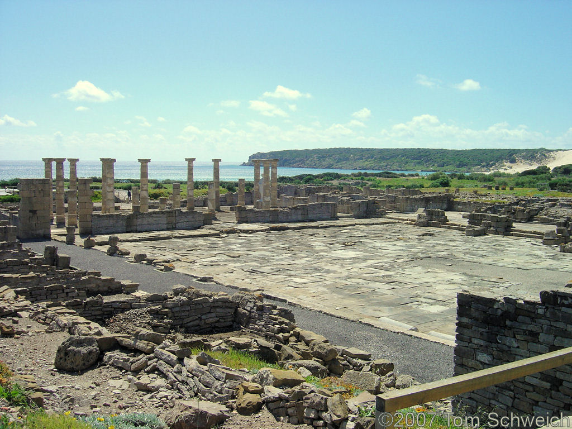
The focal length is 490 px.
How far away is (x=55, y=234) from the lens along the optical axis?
24922 mm

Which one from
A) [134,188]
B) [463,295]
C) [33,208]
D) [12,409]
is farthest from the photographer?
[134,188]

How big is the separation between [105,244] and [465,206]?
109ft

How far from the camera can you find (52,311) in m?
10.3

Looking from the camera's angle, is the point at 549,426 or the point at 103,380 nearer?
the point at 549,426

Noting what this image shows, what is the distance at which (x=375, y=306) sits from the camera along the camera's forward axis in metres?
13.8

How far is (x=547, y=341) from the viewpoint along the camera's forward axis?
24.2 feet

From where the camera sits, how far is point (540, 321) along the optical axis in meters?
7.44

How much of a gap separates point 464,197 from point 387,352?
149 ft

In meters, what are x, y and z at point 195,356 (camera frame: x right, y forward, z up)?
(-1.46, 7.98, -2.29)

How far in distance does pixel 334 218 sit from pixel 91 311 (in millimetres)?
26857

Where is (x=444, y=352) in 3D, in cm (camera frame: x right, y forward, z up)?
(330, 1030, -287)

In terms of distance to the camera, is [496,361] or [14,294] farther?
[14,294]

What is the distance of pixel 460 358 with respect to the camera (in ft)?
27.2

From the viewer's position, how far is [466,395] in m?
7.82

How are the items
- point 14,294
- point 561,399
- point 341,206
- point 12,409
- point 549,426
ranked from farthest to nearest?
point 341,206 > point 14,294 > point 561,399 > point 12,409 > point 549,426

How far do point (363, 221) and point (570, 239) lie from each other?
13.4 meters

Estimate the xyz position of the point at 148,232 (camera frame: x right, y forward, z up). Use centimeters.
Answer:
(-769, 2770, -99)

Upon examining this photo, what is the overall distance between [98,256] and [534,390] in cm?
1748

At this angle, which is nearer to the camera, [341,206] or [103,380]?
[103,380]

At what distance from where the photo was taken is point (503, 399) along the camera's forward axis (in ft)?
24.6

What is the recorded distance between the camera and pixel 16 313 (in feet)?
32.9

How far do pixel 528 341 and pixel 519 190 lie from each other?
59.9 meters
